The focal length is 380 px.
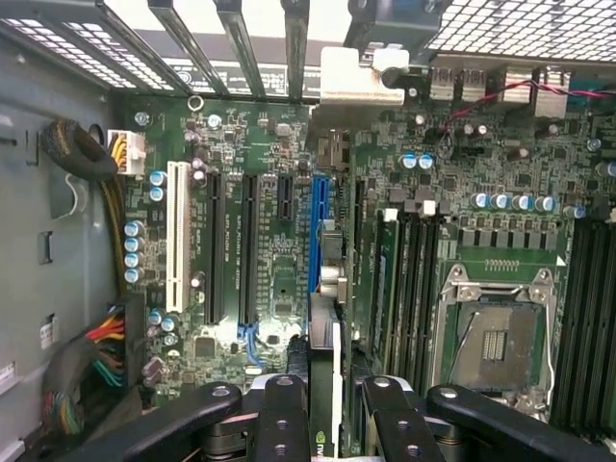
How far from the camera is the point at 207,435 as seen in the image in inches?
3.58

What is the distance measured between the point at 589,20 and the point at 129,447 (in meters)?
0.204

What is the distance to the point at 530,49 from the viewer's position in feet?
0.582

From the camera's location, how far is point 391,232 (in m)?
0.205

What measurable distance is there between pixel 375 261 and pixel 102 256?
0.521 feet

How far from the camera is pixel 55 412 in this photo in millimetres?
164

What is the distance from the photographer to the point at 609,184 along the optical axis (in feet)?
0.762

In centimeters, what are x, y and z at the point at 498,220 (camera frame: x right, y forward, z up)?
(11.7, 23.2, 0.9)

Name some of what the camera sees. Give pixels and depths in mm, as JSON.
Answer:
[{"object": "gpu", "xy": [326, 333], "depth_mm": 135}, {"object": "motherboard", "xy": [269, 144], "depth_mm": 223}, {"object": "processor socket", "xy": [495, 333], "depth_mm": 240}]

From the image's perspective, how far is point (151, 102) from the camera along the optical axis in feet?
0.714

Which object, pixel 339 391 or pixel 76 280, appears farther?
pixel 76 280

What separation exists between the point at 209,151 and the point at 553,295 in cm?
23.1

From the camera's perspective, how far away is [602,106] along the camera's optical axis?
0.735 ft

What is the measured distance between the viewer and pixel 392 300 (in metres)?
0.233

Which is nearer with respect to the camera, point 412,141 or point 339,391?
point 339,391

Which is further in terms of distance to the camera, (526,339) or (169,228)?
(526,339)

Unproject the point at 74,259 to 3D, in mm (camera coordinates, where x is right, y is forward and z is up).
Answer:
(-116, 188, -12)

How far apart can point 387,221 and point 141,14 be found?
148 millimetres
